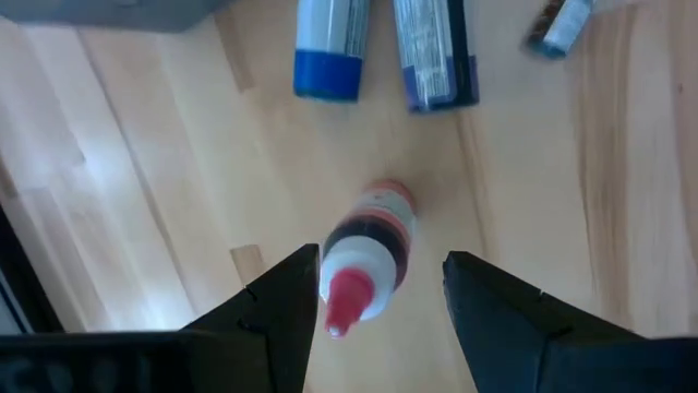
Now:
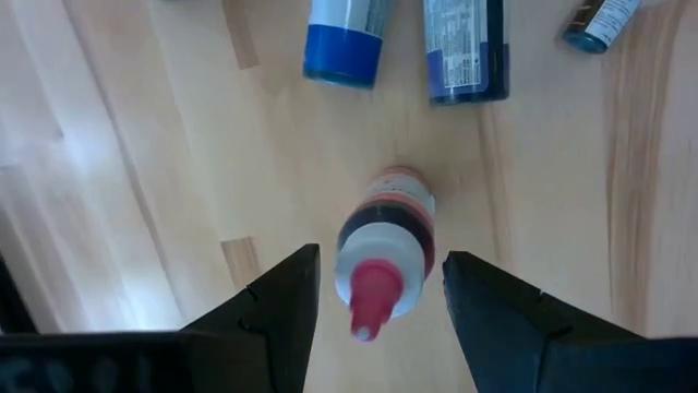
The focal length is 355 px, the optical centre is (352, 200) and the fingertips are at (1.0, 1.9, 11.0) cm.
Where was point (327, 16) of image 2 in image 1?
[311, 43]
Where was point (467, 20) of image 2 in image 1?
[433, 38]
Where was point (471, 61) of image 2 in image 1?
[440, 74]
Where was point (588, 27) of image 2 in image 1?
[547, 36]
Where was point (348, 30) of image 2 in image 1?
[330, 53]
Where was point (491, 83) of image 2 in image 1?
[459, 93]
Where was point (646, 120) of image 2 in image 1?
[611, 120]
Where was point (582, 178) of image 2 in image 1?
[557, 177]
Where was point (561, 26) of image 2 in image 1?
[524, 35]
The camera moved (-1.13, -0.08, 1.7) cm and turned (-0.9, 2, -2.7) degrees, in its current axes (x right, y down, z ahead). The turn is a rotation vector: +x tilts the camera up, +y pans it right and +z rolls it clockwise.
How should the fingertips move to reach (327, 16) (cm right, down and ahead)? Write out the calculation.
Same point in image 1: (311, 43)
Lens distortion: small
With the camera's turn undone = (311, 43) rotated by (0.9, -2, 2.7) degrees = (306, 34)
Disparity in x = 306 − 327 = -21 px
Pixels from centre = 306 − 352 = -46 px
Depth = (focal length × move right − pixels from centre × move ahead) / disparity = (355 × (-1.13) − (-46) × 1.7) / (-21) = (-401.15 − (-78.2)) / (-21) = -322.95 / (-21) = 15.4 cm
Right of the camera = (x − centre x) × depth / focal length = (327 − 352) × 15.4 / 355 = -1.1 cm
Down from the camera = (y − centre y) × depth / focal length = (16 − 200) × 15.4 / 355 = -8.0 cm
Offset = (right, down, depth) − fingertips = (-1.1, -8.0, 15.4) − (1.0, 1.9, 11.0) = (-2.1, -9.9, 4.4) cm
Would closing now pinch that exact spot? no
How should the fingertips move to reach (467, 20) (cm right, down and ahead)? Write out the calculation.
Same point in image 1: (433, 38)
Lens distortion: small
With the camera's turn undone = (433, 38) rotated by (0.9, -2, 2.7) degrees = (428, 36)
Disparity in x = 428 − 467 = -39 px
Pixels from centre = 428 − 352 = 76 px
Depth = (focal length × move right − pixels from centre × move ahead) / disparity = (355 × (-1.13) − 76 × 1.7) / (-39) = (-401.15 − 129.2) / (-39) = -530.35 / (-39) = 13.6 cm
Right of the camera = (x − centre x) × depth / focal length = (467 − 352) × 13.6 / 355 = 4.4 cm
Down from the camera = (y − centre y) × depth / focal length = (20 − 200) × 13.6 / 355 = -6.9 cm
Offset = (right, down, depth) − fingertips = (4.4, -6.9, 13.6) − (1.0, 1.9, 11.0) = (3.4, -8.8, 2.6) cm
Would closing now pinch that exact spot? no
